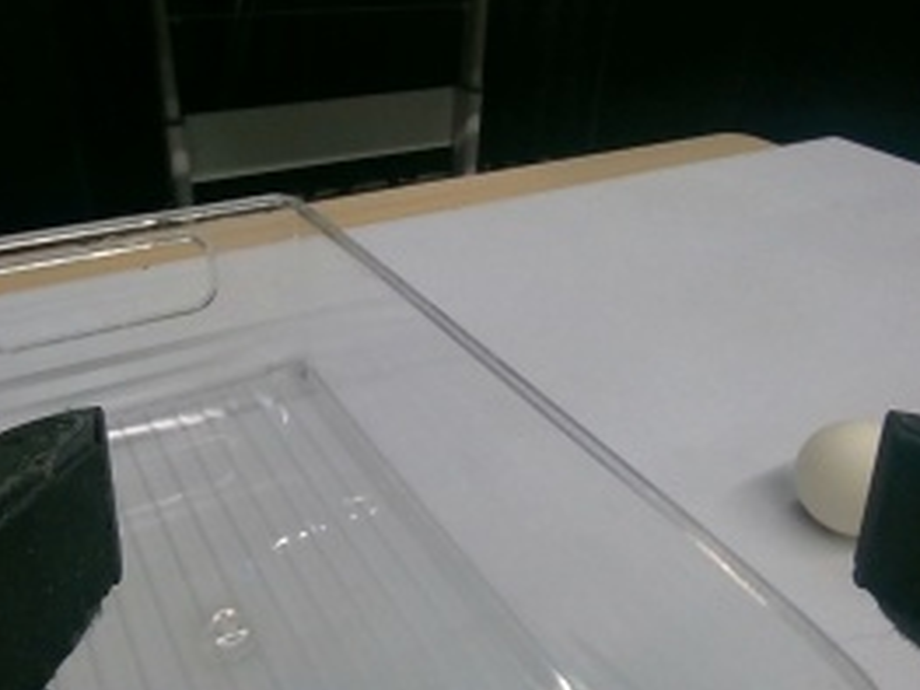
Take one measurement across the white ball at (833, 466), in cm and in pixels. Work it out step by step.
Actual size ~ 3.6 cm
Opposite edges: (820, 524), (844, 422)
Size in the image = sqrt((844 - 820)**2 + (524 - 422)**2) = 105 px
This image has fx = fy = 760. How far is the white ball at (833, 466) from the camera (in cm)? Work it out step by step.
Depth = focal length * actual size / size in the image = 760 * 3.6 / 105 = 26.1 cm
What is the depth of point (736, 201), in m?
0.538
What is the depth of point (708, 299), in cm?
41.8
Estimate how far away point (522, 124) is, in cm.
212.0
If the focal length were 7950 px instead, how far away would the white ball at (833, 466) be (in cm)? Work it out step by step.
Depth = focal length * actual size / size in the image = 7950 * 3.6 / 105 = 272.6 cm
